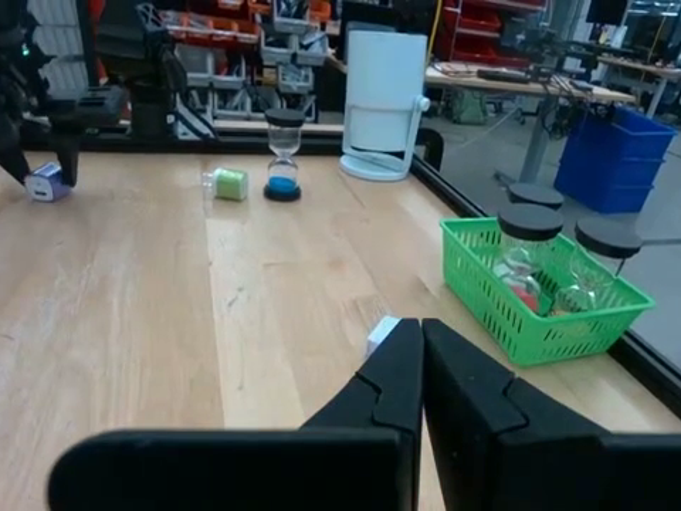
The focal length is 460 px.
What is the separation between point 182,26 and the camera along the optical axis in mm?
2019

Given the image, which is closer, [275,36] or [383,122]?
[383,122]

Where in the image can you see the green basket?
[541, 290]

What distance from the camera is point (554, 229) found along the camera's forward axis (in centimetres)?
31.0

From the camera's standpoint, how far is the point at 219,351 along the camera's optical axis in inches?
12.87

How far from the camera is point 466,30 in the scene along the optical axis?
3.316 meters

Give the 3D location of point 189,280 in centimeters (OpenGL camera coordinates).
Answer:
(-12.6, -2.1, -39.8)

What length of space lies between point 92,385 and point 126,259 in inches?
5.98

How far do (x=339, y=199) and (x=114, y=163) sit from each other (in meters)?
0.291

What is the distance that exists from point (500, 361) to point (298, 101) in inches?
79.66

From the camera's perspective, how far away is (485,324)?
14.32 inches

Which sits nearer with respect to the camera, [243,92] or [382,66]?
[382,66]

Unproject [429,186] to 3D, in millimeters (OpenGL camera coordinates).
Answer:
(126, 96, -640)

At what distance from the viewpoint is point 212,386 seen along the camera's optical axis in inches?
11.74

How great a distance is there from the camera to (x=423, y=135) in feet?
2.391

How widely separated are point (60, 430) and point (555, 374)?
1.052ft

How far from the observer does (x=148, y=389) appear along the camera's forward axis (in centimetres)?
29.2

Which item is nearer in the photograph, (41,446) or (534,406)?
(534,406)
